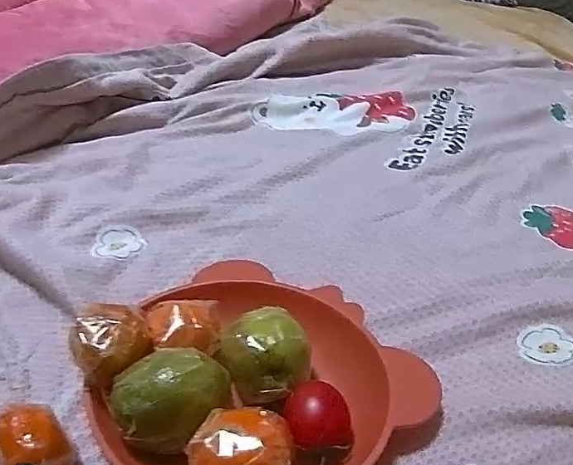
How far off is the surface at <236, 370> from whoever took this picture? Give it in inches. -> 8.7 in, roughly.
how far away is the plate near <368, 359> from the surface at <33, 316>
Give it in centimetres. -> About 20.0 cm, straight-line.
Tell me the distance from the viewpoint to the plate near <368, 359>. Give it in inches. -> That's 9.2 in.
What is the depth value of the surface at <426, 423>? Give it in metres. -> Close to 0.210 m.
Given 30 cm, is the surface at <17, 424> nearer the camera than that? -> Yes.
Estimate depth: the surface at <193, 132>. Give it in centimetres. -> It's 47.1 cm away.
